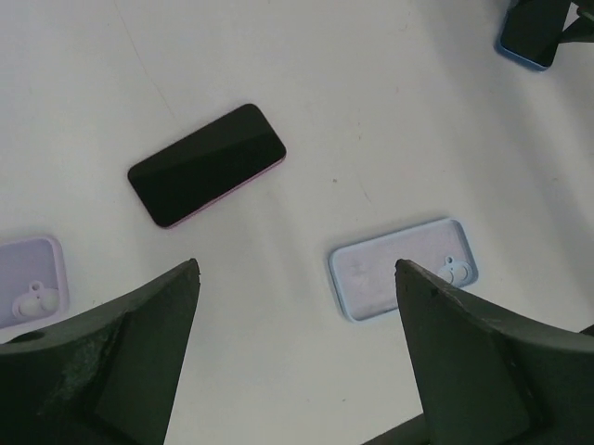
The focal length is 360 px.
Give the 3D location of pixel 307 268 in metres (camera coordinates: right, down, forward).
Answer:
(0.007, 0.043, 0.360)

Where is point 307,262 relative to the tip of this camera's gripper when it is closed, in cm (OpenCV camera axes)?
(0.9, 1.9, 21.1)

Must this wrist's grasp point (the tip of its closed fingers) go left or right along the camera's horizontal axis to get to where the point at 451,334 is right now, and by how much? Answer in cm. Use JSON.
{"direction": "right", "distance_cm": 4.2}

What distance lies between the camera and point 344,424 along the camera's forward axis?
1.117ft

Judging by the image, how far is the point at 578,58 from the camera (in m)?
0.46

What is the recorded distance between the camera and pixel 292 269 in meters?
0.36

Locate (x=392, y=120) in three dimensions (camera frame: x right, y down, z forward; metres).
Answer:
(0.102, -0.116, 0.401)

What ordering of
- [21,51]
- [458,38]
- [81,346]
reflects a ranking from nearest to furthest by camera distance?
[81,346] → [21,51] → [458,38]

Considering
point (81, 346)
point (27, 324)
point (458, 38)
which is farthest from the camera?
point (458, 38)

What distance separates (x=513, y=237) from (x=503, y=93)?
17.5 centimetres

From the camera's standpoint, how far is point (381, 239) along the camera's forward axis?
1.227 ft

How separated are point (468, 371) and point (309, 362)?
0.913 ft

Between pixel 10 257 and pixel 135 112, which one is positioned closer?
pixel 10 257

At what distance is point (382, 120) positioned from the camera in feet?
1.31

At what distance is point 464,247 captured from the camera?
0.39 meters

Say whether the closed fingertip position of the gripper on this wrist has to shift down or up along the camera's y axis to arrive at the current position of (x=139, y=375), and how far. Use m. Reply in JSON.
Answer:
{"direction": "down", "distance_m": 0.022}

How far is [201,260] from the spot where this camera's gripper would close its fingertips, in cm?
21.7

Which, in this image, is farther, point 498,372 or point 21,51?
point 21,51

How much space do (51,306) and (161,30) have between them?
29.4cm

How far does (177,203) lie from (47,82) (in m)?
0.18

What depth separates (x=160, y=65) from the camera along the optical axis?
372 millimetres

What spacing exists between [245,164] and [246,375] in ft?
0.67

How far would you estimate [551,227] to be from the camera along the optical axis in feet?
1.34

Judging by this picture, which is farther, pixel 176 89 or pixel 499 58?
pixel 499 58

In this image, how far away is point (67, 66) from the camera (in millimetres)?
358

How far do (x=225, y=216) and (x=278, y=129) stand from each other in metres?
0.11

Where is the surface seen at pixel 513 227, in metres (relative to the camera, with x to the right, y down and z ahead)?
(0.238, 0.002, 0.401)
